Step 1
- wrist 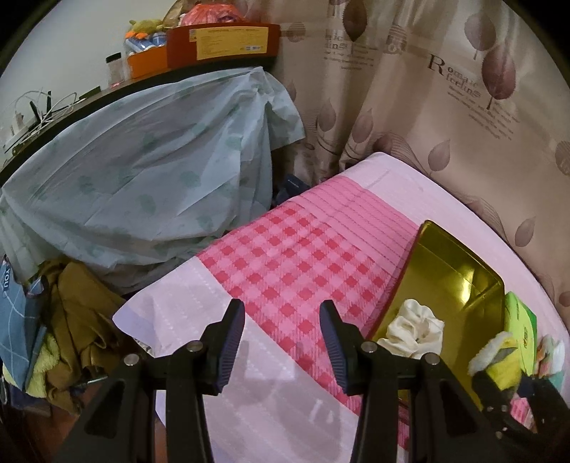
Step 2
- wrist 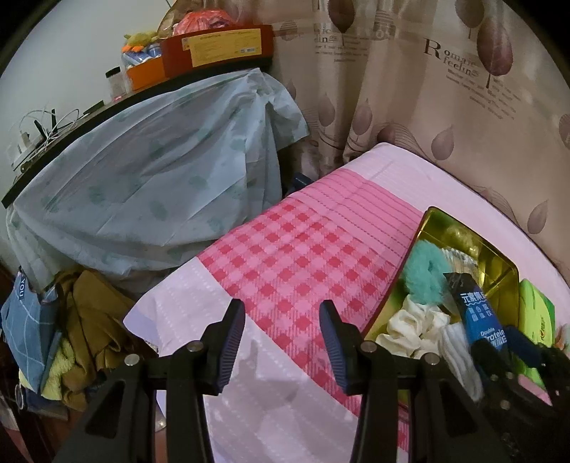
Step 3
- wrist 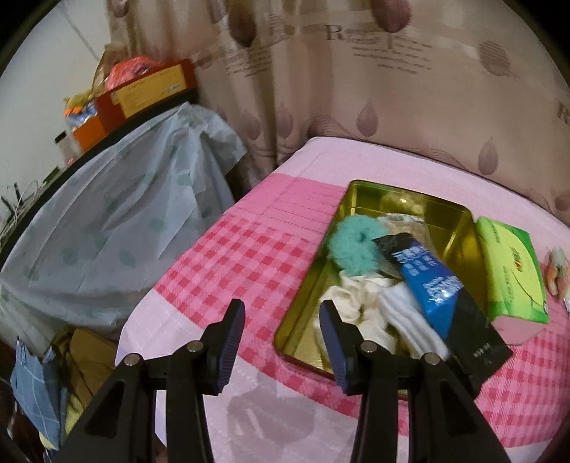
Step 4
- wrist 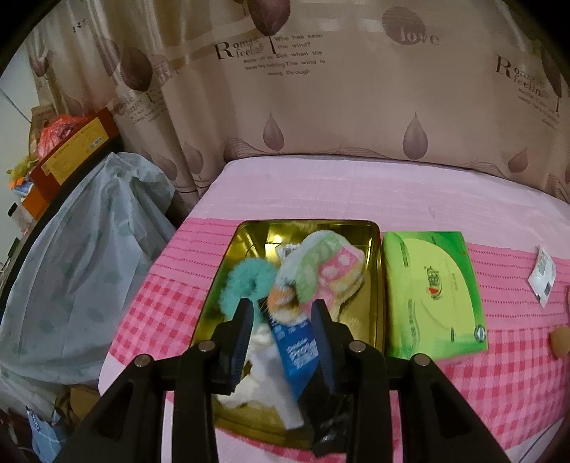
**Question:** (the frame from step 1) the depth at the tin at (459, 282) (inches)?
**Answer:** approximately 9.7 in

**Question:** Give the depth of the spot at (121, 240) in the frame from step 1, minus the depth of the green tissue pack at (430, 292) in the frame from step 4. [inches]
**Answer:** 14.5 in

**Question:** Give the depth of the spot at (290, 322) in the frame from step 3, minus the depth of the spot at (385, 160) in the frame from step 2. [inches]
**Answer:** -9.0 in

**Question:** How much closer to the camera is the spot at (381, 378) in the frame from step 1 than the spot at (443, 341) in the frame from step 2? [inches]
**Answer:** 3.1 in

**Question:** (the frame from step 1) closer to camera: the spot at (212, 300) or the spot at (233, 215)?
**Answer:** the spot at (212, 300)

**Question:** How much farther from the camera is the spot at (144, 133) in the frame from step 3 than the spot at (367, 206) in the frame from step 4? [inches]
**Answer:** 7.0 in

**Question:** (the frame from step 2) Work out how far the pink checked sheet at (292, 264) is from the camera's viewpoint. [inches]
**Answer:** approximately 9.7 in

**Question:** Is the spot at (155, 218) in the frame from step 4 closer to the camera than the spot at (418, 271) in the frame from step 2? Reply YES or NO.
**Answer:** NO

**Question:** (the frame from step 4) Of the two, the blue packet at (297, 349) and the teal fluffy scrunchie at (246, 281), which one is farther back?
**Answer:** the teal fluffy scrunchie

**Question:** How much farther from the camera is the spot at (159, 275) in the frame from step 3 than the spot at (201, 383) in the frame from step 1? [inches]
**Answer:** 22.7 in

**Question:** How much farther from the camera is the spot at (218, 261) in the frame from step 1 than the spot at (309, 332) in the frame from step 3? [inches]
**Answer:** 2.2 in

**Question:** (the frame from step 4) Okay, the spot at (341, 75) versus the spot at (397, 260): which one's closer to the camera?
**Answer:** the spot at (397, 260)

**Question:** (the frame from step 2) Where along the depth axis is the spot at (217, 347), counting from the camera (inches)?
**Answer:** approximately 3.0 in

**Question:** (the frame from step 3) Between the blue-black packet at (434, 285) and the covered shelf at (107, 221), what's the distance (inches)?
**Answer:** approximately 28.9 in

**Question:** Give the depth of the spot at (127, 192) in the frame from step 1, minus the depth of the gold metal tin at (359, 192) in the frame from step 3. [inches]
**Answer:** 8.2 in

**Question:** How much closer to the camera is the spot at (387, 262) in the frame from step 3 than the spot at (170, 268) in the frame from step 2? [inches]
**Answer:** 19.6 in

